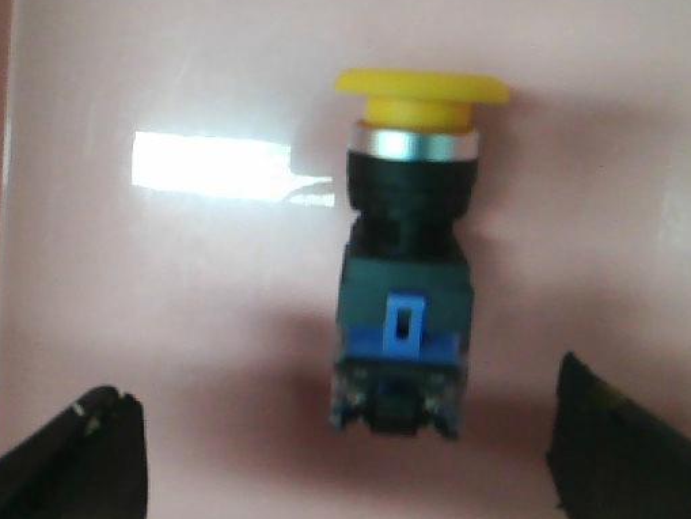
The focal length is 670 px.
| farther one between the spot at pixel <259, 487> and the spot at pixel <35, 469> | The spot at pixel <259, 487> |
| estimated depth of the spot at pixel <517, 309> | 7.1 inches |
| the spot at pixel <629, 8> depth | 6.7 inches |
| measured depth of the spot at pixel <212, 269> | 7.1 inches |
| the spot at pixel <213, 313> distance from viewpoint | 7.1 inches |
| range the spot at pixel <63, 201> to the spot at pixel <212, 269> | 1.7 inches |
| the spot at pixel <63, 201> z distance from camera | 7.0 inches |
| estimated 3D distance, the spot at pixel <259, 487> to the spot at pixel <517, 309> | 3.4 inches |
